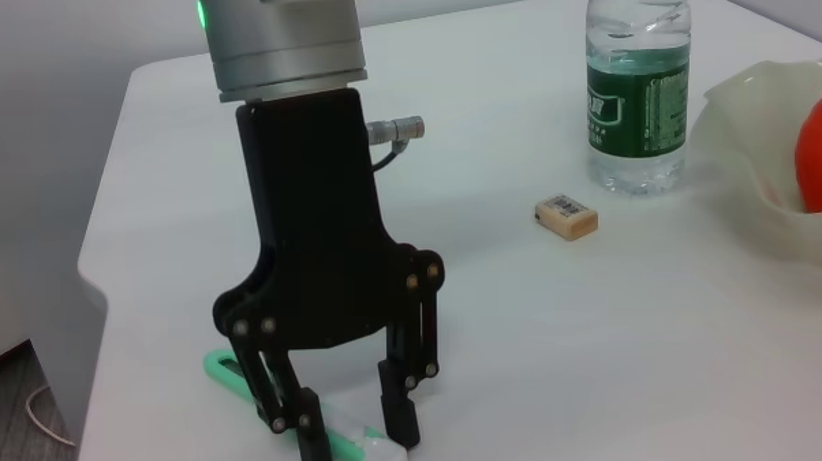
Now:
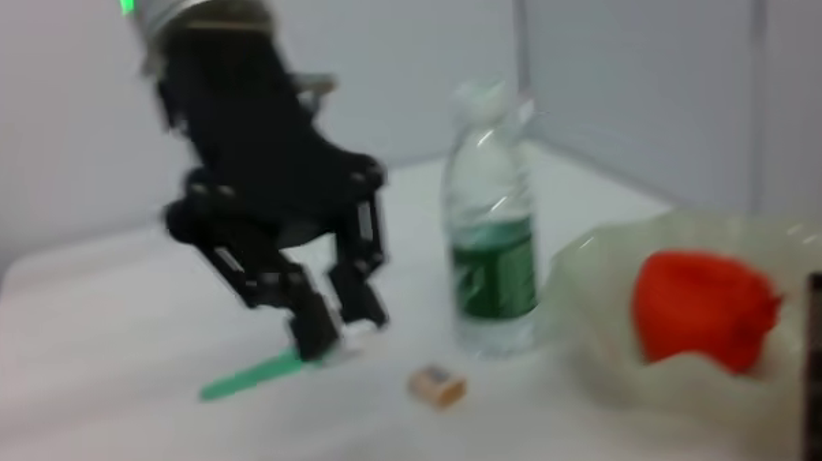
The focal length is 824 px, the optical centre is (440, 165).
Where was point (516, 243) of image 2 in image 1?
[668, 73]
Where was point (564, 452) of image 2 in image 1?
[703, 298]
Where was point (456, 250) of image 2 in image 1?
[597, 76]
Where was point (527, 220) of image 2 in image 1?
[682, 48]
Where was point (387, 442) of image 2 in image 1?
[509, 270]
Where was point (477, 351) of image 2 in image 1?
[611, 188]
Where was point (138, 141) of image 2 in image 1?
out of view
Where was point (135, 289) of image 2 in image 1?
hidden
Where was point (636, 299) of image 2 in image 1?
[804, 143]
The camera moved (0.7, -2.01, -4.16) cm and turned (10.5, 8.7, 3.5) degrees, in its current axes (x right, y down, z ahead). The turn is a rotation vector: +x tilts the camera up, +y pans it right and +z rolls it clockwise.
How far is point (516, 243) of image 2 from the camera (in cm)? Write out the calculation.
Match in image 1: (668, 73)
Lens distortion: small
Without the rotation = (668, 73) rotated by (-10.5, -8.7, -3.5) degrees = (536, 216)
Parallax in y = 216 − 243 = -27 px
Pixels from centre = 216 − 165 = 51 px
Depth = (focal length × move down − pixels from centre × move ahead) ÷ parallax = (824 × (-2.01) − 51 × (-4.16)) ÷ (-27) = (-1656.24 − (-212.16)) ÷ (-27) = -1444.08 ÷ (-27) = 53.5 cm
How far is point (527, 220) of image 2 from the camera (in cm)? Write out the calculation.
Match in image 1: (682, 48)
Lens distortion: small
Without the rotation = (682, 48) rotated by (-10.5, -8.7, -3.5) degrees = (546, 191)
Parallax in y = 191 − 220 = -29 px
Pixels from centre = 191 − 165 = 26 px
Depth = (focal length × move down − pixels from centre × move ahead) ÷ parallax = (824 × (-2.01) − 26 × (-4.16)) ÷ (-29) = (-1656.24 − (-108.16)) ÷ (-29) = -1548.08 ÷ (-29) = 53.4 cm
